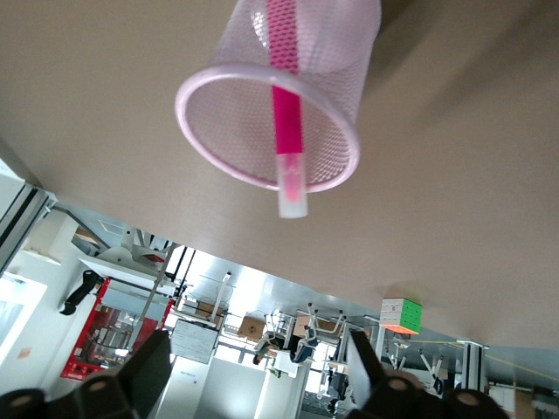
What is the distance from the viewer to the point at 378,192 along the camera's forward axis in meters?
0.356

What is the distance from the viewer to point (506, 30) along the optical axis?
176 millimetres

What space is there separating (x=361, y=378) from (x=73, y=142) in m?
0.451

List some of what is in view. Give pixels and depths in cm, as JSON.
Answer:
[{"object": "pale pink cup", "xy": [214, 131], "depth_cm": 17.3}, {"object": "pink marker", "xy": [284, 105], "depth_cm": 15.6}]

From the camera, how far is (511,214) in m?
0.329

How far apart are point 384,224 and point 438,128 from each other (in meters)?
0.187

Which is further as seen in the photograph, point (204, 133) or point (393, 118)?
point (393, 118)

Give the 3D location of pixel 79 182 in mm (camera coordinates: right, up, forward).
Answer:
(-339, 51, 562)

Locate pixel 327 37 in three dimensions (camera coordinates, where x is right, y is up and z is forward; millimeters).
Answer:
(17, 66, 127)

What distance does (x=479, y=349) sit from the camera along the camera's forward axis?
0.962m

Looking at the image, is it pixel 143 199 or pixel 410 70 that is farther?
pixel 143 199

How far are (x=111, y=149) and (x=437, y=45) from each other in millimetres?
379

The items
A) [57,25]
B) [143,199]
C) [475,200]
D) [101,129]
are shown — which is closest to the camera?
[57,25]

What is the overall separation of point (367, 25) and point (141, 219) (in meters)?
0.628

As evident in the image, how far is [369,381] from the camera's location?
115 mm

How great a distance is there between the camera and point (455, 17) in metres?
0.177

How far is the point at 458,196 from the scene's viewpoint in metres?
0.325

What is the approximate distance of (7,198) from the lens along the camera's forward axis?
2.130 ft
